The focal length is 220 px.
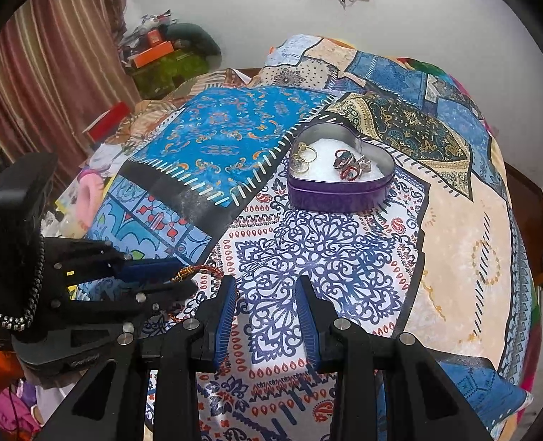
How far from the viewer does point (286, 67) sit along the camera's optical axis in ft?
1.73

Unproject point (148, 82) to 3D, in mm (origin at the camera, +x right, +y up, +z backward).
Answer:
(-899, 1043, -1205)

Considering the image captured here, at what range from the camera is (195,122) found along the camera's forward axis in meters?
0.28

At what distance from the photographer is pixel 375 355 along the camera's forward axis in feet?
0.20

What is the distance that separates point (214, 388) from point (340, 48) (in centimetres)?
88.7

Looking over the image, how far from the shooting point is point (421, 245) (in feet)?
0.51

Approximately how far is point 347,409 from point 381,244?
5.13 inches

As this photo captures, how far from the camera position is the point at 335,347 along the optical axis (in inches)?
2.61

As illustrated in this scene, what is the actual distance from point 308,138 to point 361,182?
8.2 cm

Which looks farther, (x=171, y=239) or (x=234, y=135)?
(x=234, y=135)

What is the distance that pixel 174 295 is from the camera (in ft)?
0.47

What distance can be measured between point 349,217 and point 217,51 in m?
1.77

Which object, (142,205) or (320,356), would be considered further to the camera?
(142,205)

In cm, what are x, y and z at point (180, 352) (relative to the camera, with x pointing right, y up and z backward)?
(-3.0, -4.4, -5.9)

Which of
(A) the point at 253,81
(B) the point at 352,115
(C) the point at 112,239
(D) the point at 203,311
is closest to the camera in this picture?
(D) the point at 203,311

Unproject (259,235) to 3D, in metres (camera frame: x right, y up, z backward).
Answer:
(-0.010, -0.013, -0.191)

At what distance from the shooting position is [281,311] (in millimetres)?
135

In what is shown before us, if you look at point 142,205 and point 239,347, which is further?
point 142,205

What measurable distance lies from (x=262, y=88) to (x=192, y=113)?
0.13 meters

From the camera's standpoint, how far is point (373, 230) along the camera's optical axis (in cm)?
17.5

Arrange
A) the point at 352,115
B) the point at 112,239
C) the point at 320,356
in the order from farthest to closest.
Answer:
the point at 352,115 > the point at 112,239 > the point at 320,356

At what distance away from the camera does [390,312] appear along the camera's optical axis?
123 millimetres

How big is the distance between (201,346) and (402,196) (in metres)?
0.22
